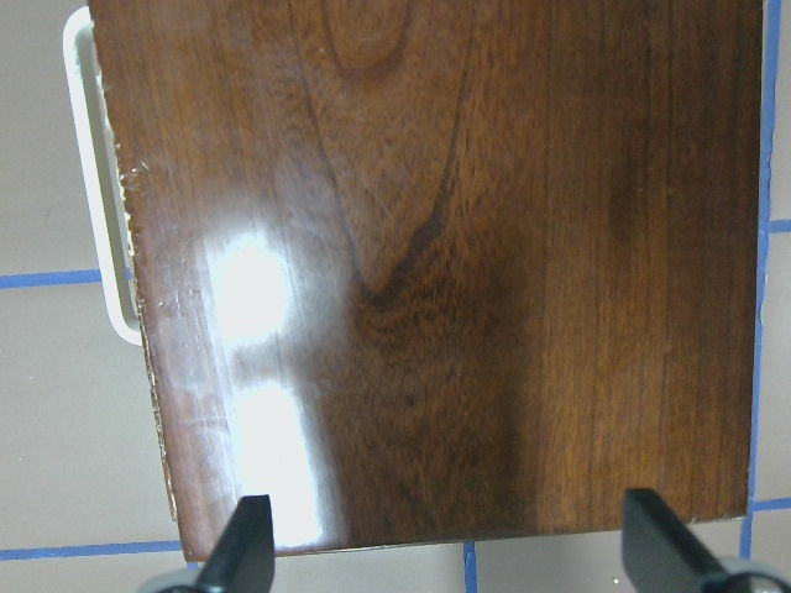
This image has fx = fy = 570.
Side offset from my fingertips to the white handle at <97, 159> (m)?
0.164 metres to the left
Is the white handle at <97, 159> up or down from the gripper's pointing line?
up
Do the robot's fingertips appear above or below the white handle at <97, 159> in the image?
below
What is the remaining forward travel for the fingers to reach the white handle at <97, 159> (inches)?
approx. 5.4 inches
